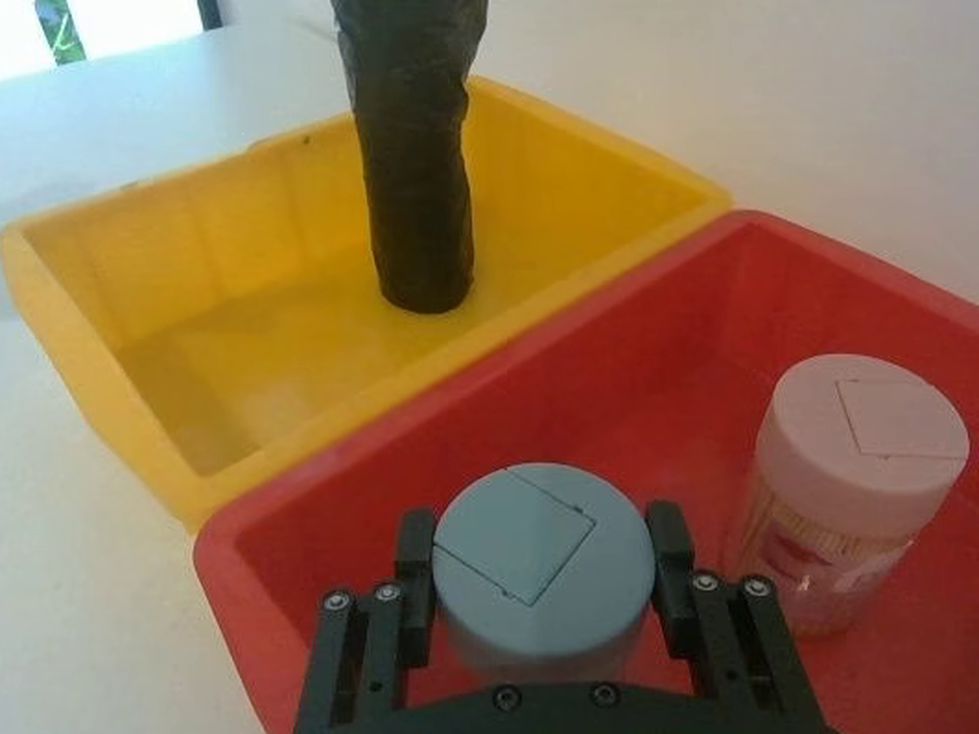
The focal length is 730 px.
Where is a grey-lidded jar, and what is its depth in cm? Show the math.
Position in the image: (535, 559)
Endpoints: (434, 575), (653, 570)
Span in pixels = sqrt((653 - 434)^2 + (575 - 570)^2) = 219 px
Actual span: about 4.7 cm
Distance = focal length * actual span / span in pixels = 730 * 4.7 / 219 = 15.7 cm
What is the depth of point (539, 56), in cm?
42.2
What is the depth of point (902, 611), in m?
0.231
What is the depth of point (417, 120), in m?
0.275
